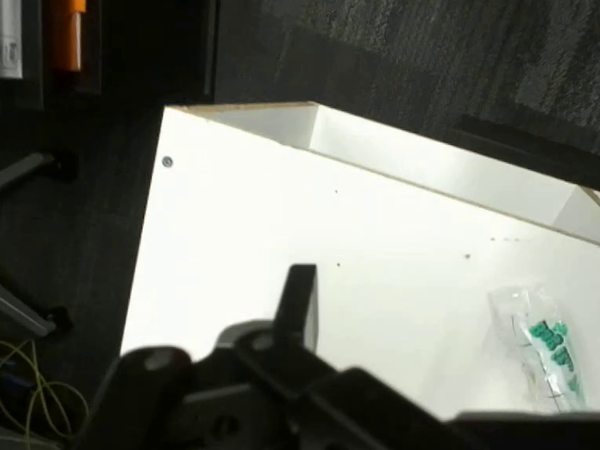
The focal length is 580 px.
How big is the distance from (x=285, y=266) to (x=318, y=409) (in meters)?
0.266

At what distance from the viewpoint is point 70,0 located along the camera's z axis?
0.825 m

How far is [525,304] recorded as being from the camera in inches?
12.38

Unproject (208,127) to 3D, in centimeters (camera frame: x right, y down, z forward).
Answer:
(-5.3, -5.7, 35.1)

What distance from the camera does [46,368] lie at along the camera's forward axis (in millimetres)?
1410

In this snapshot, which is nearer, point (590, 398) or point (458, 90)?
point (590, 398)

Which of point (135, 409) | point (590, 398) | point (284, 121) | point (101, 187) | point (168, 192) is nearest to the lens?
point (135, 409)

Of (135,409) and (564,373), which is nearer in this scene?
(135,409)

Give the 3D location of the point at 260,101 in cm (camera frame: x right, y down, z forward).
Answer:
(-7.5, -24.5, 117.1)

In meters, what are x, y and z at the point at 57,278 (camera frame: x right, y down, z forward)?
(-0.536, 0.122, 1.355)

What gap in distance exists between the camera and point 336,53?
1103mm

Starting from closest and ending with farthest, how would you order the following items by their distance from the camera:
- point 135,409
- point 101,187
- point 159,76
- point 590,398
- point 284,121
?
1. point 135,409
2. point 590,398
3. point 284,121
4. point 159,76
5. point 101,187

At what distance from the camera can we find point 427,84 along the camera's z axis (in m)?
1.063

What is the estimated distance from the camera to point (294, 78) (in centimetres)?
113.9

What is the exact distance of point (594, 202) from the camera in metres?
0.474

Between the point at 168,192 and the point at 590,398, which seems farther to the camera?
the point at 168,192

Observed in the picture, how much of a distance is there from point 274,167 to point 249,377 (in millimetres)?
243

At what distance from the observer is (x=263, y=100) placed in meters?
1.169

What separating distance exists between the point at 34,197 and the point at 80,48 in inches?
22.96

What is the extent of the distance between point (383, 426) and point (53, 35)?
87.7cm

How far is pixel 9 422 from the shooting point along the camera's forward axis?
144.3cm

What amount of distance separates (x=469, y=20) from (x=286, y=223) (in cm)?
82.3

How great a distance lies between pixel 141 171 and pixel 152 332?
2.967ft
